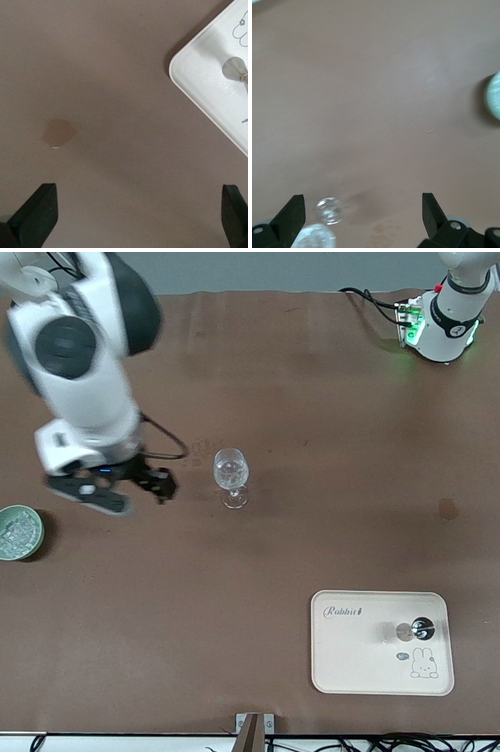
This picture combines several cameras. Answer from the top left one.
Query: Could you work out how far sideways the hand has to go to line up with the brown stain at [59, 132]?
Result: 15.9 cm left
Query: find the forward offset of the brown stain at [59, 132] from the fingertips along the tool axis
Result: 32.0 cm
